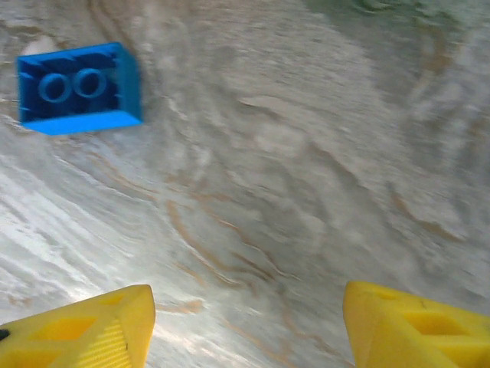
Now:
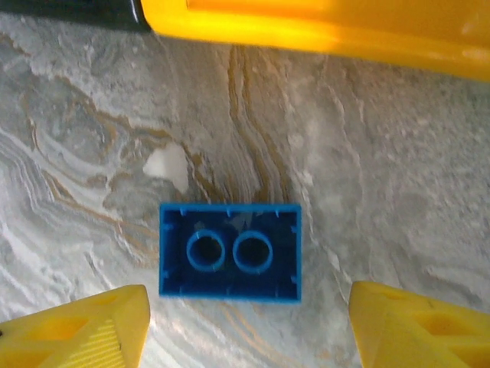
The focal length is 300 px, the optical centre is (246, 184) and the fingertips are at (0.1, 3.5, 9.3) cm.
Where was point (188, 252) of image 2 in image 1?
[41, 91]
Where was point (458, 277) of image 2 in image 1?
[264, 102]
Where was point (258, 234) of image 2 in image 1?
[93, 70]
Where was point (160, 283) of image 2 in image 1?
[20, 115]
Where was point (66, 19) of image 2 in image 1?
out of view
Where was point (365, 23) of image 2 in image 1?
out of view
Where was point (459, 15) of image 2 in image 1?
out of view
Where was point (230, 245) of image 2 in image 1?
[71, 80]
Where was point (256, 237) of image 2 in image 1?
[91, 72]
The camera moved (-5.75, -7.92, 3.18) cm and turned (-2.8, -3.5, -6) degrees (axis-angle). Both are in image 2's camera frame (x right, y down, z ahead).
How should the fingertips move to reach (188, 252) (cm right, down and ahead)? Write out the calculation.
Same point in image 1: (41, 91)
Lens distortion: small
Without the rotation = (41, 91) rotated by (2.8, 3.5, 6) degrees = (75, 59)
Shift in y = 59 − 252 = -193 px
Pixels from centre = 59 − 184 = -125 px
Depth = (focal length × move down − pixels from centre × move ahead) ÷ shift = (300 × (-7.92) − (-125) × 3.18) ÷ (-193) = (-2376 − (-397.5)) ÷ (-193) = -1978.5 ÷ (-193) = 10.3 cm
Right of the camera = (x − centre x) × depth ÷ focal length = (188 − 246) × 10.3 ÷ 300 = -2.0 cm
Down from the camera = (y − centre y) × depth ÷ focal length = (252 − 184) × 10.3 ÷ 300 = 2.3 cm
Offset = (right, down, depth) − fingertips = (-2.0, 2.3, 10.3) − (0.1, 3.5, 9.3) = (-2.1, -1.2, 1.0) cm
If I closed now, would that point be between the fingertips? maybe
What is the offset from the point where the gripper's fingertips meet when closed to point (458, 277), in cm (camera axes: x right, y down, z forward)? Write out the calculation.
Same point in image 1: (264, 102)
Lens distortion: small
Without the rotation = (264, 102) rotated by (2.8, 3.5, 6) degrees = (292, 89)
Shift in y = 89 − 277 = -188 px
Pixels from centre = 89 − 184 = -95 px
Depth = (focal length × move down − pixels from centre × move ahead) ÷ shift = (300 × (-7.92) − (-95) × 3.18) ÷ (-188) = (-2376 − (-302.1)) ÷ (-188) = -2073.9 ÷ (-188) = 11.0 cm
Right of the camera ≈ 7.9 cm
Down from the camera ≈ 3.5 cm
Offset = (right, down, depth) − fingertips = (7.9, 3.5, 11.0) − (0.1, 3.5, 9.3) = (7.8, 0.0, 1.7) cm
If I closed now, would that point be between the fingertips? no
